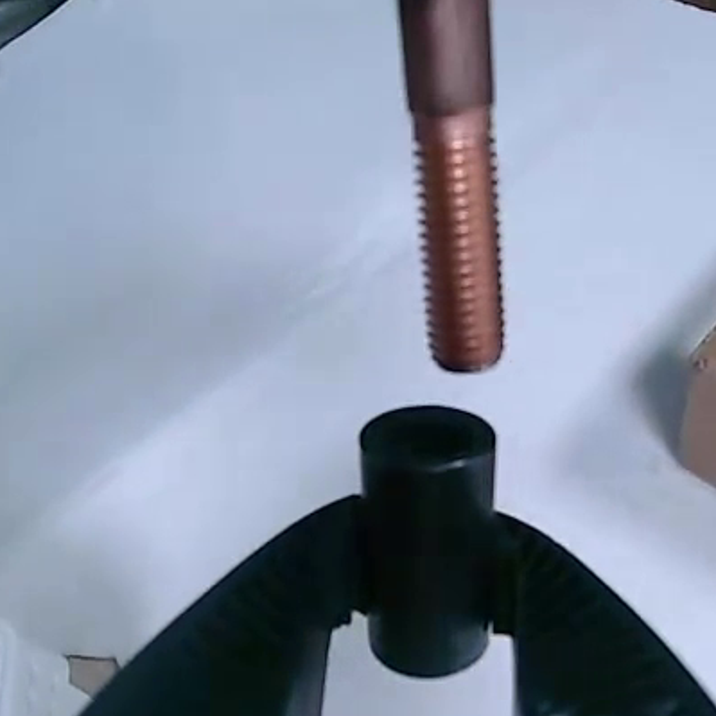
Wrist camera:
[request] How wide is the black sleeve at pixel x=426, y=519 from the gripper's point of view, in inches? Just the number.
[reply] 0.9
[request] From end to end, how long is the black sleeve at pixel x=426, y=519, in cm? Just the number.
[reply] 4.7
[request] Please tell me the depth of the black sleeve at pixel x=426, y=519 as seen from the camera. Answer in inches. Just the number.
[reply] 5.0
